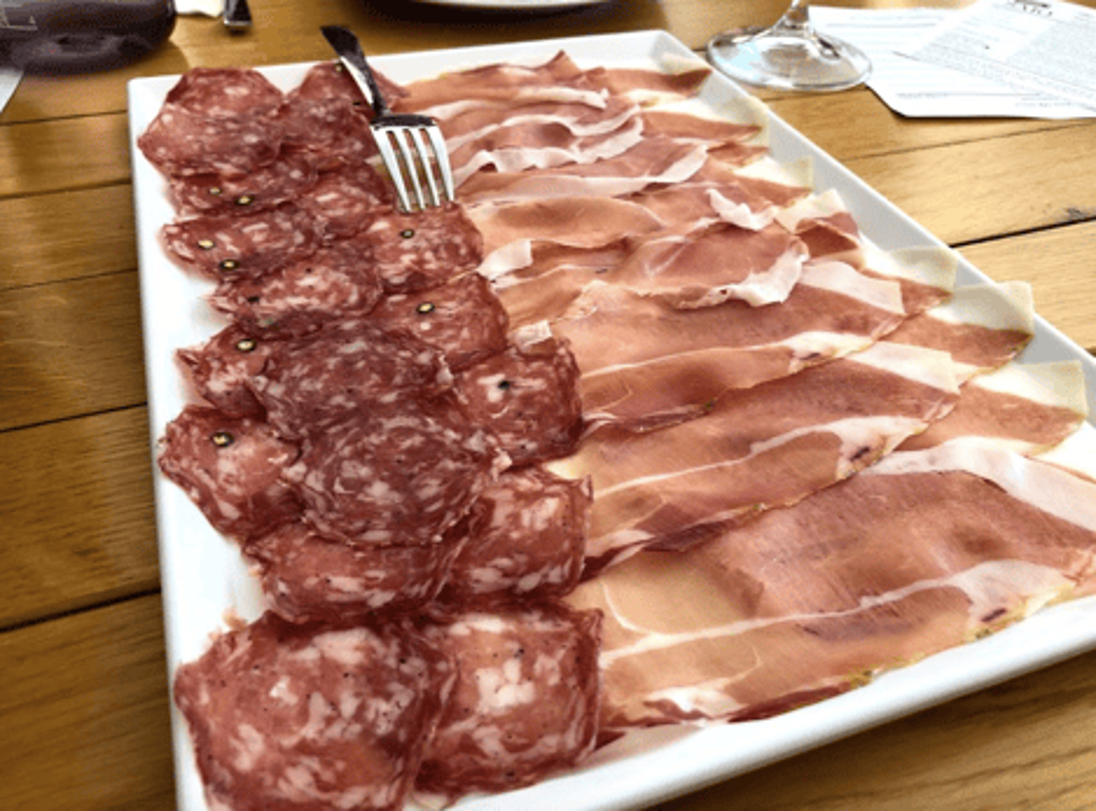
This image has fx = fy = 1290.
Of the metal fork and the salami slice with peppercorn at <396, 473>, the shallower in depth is the salami slice with peppercorn.
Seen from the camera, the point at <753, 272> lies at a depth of 20 inches.
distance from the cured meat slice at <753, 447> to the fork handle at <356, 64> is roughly 12 inches
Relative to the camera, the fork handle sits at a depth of 24 inches.
